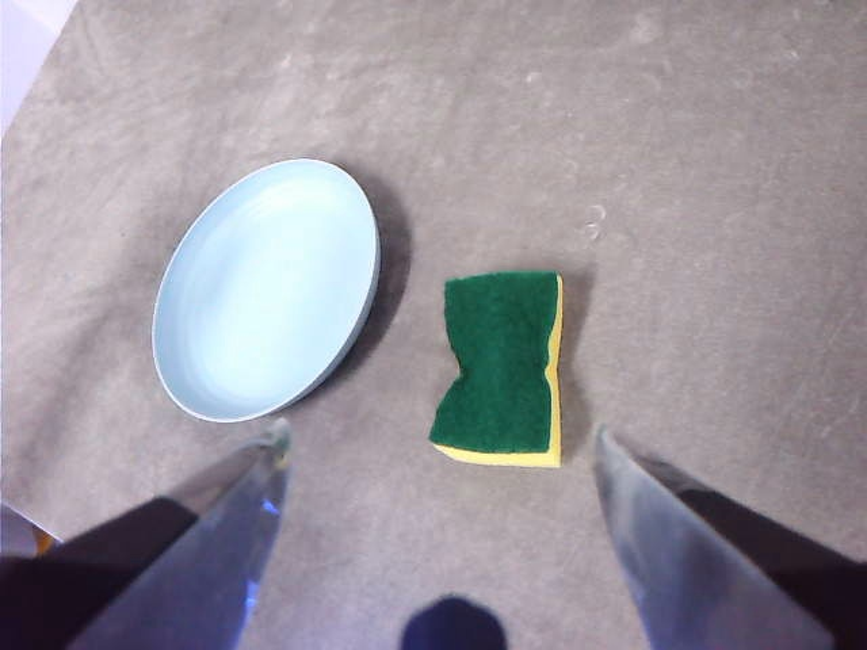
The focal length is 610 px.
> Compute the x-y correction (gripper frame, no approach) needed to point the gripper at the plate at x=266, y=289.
133 millimeters left, 70 millimeters down
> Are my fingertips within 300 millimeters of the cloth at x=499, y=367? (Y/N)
Y
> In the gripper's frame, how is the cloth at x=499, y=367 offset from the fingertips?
29 millimeters right, 64 millimeters down, 172 millimeters forward
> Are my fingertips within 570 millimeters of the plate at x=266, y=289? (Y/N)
Y
